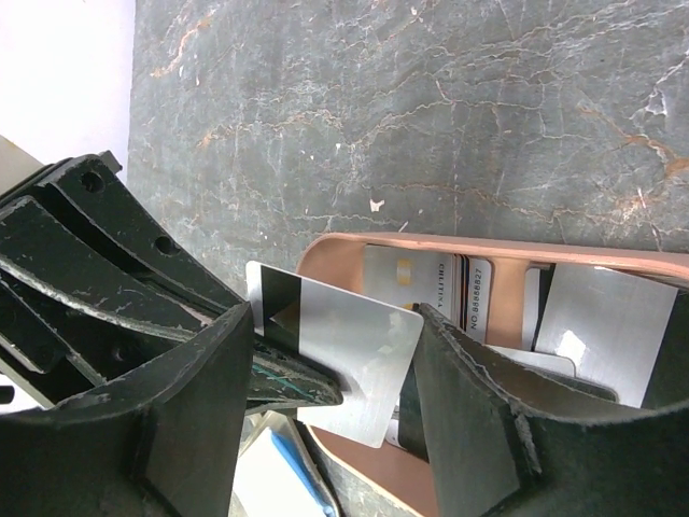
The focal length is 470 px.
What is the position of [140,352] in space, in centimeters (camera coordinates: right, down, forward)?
(-7.7, 3.5, 17.3)

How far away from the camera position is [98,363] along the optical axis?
160 millimetres

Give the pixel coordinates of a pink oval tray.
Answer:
(529, 246)

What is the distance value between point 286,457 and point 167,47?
41.9 cm

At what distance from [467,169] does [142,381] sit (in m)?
0.155

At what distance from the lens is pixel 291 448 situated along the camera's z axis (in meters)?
0.296

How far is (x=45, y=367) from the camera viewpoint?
0.492 ft

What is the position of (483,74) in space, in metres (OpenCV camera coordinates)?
(0.056, -0.074, 0.187)

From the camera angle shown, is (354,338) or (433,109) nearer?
(354,338)

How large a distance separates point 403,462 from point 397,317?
9.9 cm

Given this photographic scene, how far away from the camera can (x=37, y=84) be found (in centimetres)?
59.5

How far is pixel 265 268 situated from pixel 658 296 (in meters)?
0.113

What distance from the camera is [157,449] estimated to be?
6.9 centimetres

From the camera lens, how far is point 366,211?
247 mm

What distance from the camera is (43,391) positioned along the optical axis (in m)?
0.160

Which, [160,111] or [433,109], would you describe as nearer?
[433,109]

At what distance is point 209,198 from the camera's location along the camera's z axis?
0.412m

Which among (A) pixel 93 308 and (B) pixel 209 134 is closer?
(A) pixel 93 308
